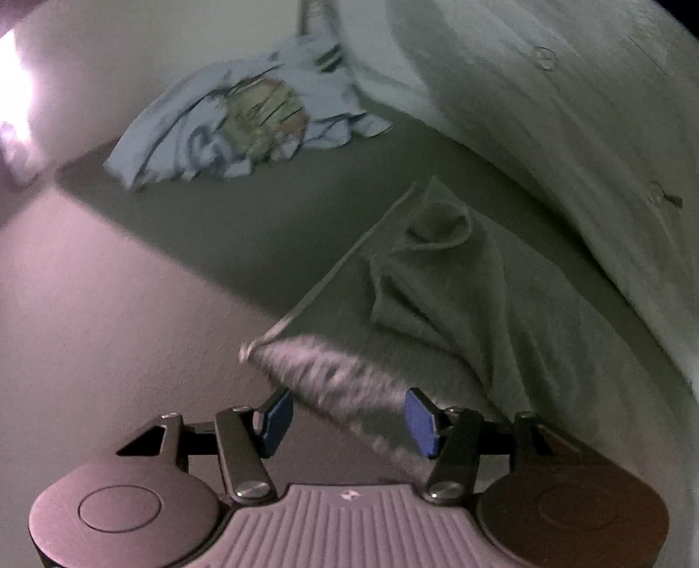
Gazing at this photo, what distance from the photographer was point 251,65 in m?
0.262

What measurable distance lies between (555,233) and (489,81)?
0.672 ft

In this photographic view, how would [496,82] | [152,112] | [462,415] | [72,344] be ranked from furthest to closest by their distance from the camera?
[496,82]
[152,112]
[72,344]
[462,415]

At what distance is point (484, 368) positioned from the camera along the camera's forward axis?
20.9cm

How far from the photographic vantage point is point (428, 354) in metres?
0.220

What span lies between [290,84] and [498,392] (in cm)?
34.2

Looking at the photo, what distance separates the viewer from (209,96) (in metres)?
0.242

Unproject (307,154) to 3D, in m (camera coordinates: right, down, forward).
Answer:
(-0.042, -0.163, 0.311)

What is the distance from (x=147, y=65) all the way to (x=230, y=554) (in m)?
0.457

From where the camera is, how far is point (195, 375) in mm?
178

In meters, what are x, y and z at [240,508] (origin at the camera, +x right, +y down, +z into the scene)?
(-0.021, 0.039, 0.054)

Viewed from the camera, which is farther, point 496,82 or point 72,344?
point 496,82

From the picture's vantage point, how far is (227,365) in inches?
7.34

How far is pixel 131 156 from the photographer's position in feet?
0.744

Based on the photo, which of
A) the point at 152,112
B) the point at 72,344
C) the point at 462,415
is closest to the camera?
the point at 462,415

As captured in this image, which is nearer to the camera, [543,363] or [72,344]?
[72,344]

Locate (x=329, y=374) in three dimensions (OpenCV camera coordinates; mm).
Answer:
(-11, 38, 199)

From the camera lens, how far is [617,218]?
27.5cm

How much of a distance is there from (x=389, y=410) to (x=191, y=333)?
0.436 feet

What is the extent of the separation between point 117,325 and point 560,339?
34.9cm

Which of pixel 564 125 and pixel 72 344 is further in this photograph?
pixel 564 125

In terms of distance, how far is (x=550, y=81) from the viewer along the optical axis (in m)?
0.234

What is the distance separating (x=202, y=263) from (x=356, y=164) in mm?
192
